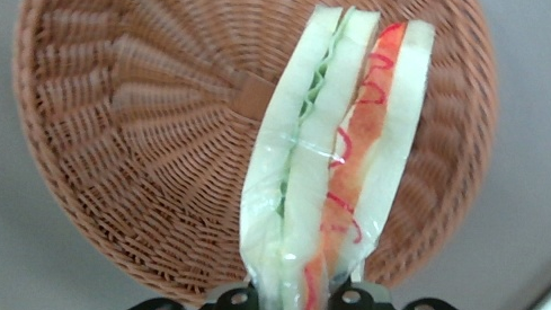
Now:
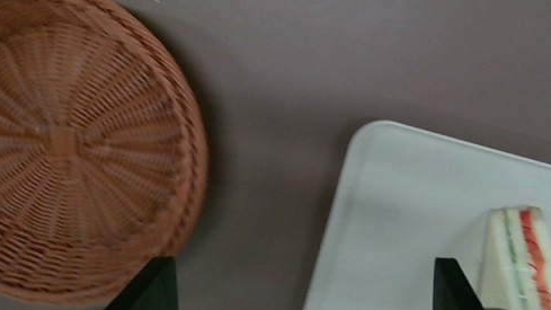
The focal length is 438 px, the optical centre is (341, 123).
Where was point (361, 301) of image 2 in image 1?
out of view
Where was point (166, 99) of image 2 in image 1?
hidden
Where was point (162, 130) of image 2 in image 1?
hidden
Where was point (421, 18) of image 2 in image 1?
out of view
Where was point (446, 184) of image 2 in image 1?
out of view
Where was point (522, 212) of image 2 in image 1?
out of view
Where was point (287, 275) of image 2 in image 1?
out of view
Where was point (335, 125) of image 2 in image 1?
out of view
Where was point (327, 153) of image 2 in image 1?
out of view
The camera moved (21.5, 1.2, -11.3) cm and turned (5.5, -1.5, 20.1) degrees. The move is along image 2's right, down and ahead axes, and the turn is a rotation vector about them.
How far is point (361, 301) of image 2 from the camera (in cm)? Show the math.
Match in image 1: out of view, so can't triangulate
Estimated depth ≈ 44.6 cm
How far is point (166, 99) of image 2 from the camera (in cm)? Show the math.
Match in image 1: hidden, so can't triangulate
Estimated depth ≈ 40.2 cm
